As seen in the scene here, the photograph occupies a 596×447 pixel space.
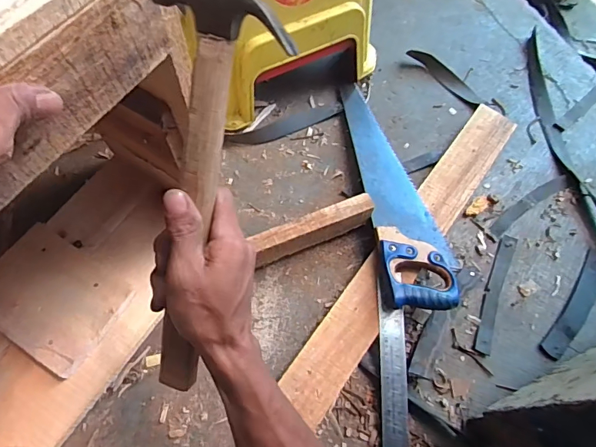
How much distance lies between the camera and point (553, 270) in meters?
0.674

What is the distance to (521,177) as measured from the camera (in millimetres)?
738

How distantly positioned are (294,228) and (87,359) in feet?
1.109

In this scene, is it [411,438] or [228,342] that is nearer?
[228,342]

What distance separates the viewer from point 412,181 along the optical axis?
0.721m

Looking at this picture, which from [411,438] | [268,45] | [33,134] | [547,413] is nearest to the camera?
[33,134]

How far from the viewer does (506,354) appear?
636mm

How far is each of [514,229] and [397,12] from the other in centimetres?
52.1

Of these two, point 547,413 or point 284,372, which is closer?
point 547,413

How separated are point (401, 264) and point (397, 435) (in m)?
0.234

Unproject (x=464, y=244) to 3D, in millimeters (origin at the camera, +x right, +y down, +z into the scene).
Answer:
(274, 35, 700)

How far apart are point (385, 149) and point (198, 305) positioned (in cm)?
52.0

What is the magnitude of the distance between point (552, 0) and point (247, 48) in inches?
33.72

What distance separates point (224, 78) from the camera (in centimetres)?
29.1

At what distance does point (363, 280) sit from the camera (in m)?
0.642

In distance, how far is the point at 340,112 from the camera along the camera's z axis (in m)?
0.792

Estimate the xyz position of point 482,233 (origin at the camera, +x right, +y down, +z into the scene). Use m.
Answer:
(0.305, 0.017, 0.704)

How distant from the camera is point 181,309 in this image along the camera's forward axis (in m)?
0.310

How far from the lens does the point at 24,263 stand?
637mm

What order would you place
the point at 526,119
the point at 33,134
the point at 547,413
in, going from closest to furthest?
the point at 33,134
the point at 547,413
the point at 526,119

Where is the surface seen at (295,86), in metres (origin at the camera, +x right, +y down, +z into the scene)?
(-0.004, -0.262, 0.827)

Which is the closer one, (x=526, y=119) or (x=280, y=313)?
(x=280, y=313)

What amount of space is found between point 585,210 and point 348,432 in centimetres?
52.1
